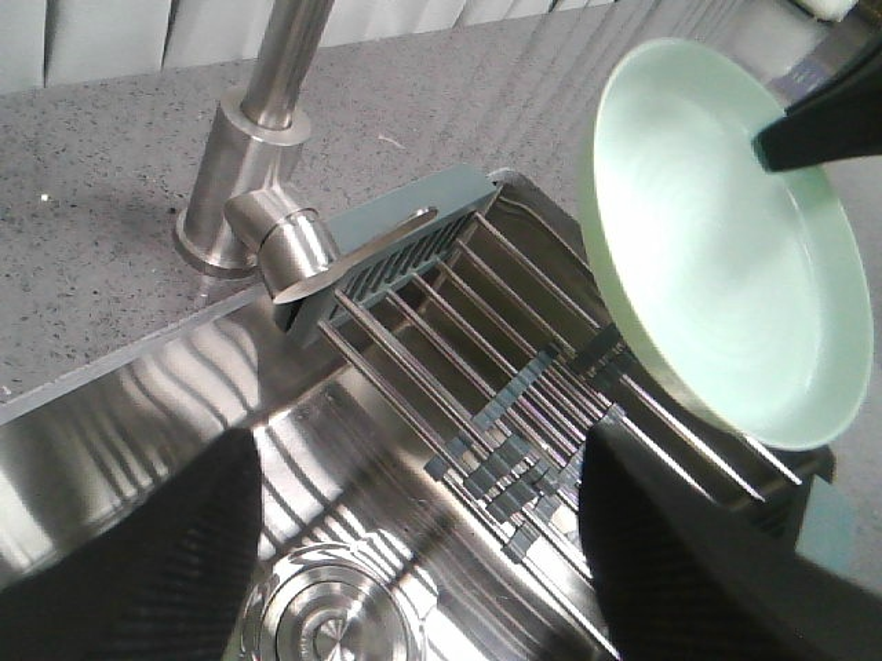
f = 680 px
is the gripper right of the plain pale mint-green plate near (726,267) no
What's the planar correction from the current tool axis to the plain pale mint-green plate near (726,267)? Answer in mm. right by 157 millimeters, down by 41 millimeters
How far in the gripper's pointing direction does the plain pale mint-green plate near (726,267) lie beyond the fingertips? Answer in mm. approx. 228 millimeters
